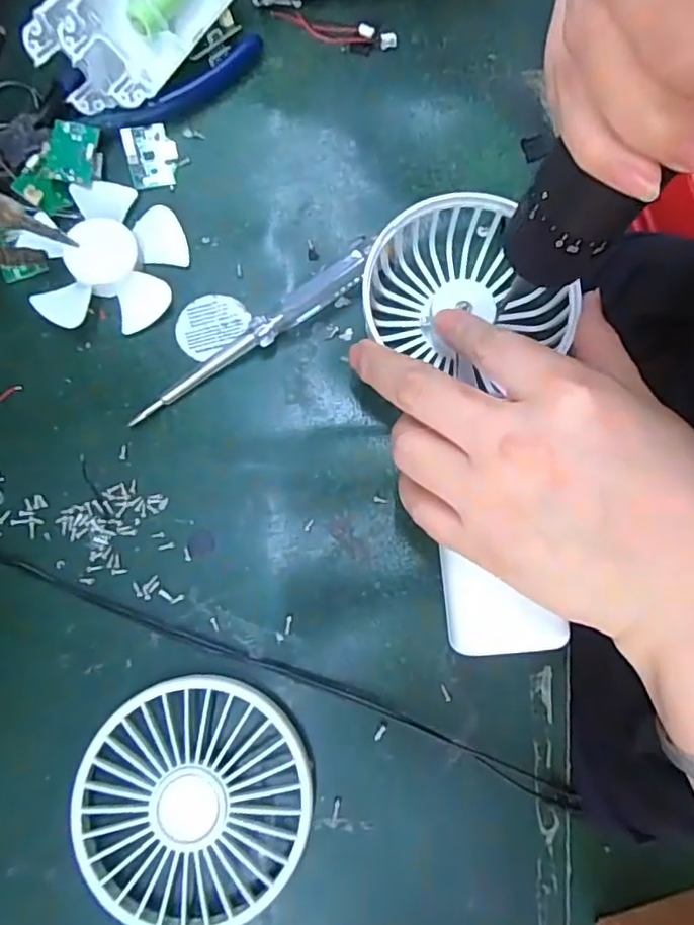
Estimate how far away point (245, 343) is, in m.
0.27
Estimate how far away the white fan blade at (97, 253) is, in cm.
27.4
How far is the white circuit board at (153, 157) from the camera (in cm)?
28.9
